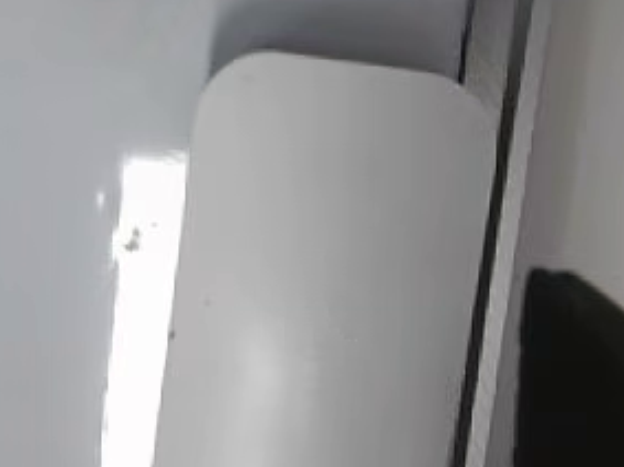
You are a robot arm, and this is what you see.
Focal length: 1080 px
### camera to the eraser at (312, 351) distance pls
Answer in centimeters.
25.5 centimeters

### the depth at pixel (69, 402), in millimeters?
259 millimeters

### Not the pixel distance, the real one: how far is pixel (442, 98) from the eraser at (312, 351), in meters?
0.067 meters

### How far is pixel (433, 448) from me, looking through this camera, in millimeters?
263 millimeters

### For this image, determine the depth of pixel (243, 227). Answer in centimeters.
24.5 centimeters

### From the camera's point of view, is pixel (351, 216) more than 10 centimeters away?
yes

